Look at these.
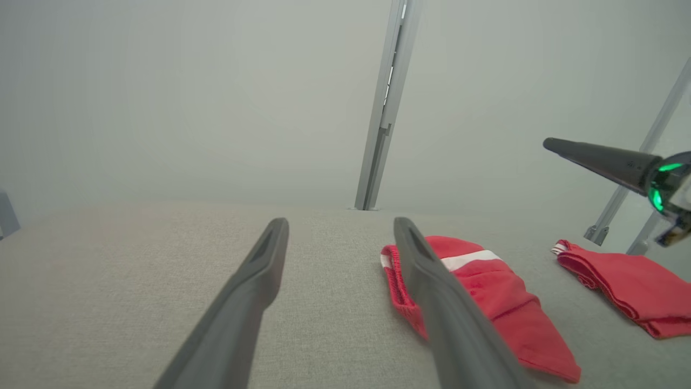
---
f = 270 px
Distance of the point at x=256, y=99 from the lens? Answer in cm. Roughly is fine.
about 61 cm
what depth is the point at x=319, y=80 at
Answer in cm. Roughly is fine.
about 62 cm
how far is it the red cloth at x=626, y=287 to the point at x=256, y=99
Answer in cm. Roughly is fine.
about 73 cm
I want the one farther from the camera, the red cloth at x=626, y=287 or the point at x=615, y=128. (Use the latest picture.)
the point at x=615, y=128
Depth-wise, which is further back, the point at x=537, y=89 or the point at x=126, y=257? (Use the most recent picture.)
the point at x=537, y=89
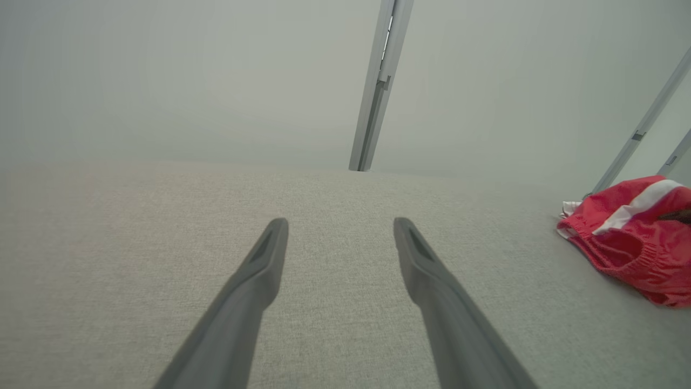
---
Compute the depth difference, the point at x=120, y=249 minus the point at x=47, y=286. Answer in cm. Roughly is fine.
about 4 cm
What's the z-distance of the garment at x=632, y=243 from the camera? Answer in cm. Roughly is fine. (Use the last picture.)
about 30 cm
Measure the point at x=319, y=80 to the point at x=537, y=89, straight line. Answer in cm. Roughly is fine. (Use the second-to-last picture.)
about 59 cm
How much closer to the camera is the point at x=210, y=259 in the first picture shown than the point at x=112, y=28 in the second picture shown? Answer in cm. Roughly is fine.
15 cm
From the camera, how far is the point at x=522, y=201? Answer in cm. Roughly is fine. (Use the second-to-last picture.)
about 88 cm
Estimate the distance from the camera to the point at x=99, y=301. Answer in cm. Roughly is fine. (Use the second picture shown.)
about 18 cm
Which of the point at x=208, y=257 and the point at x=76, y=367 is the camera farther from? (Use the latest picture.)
the point at x=208, y=257
